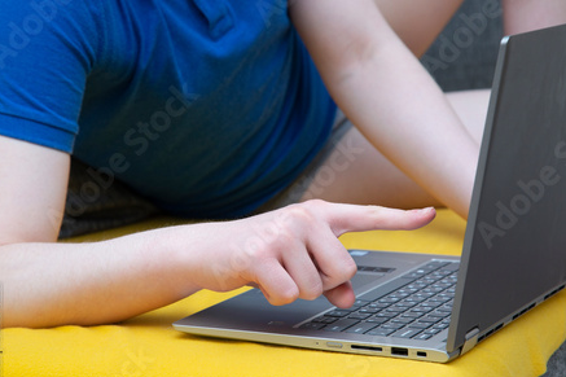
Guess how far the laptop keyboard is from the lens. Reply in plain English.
The distance from the camera to the laptop keyboard is 996 mm.
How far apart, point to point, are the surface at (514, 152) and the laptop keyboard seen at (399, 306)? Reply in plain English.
Measured in 3D, the distance from the surface at (514, 152) to the laptop keyboard seen at (399, 306) is 173 mm.
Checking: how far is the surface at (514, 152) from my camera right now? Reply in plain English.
The z-distance from the camera to the surface at (514, 152) is 891 mm.
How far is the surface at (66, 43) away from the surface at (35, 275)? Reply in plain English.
Straight-line distance, the surface at (66, 43) to the surface at (35, 275): 221 mm.
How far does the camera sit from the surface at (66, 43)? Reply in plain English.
Along the camera's viewing axis, the surface at (66, 43) is 1104 mm out.
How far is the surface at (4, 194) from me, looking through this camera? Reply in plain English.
The surface at (4, 194) lies at roughly 1026 mm from the camera.
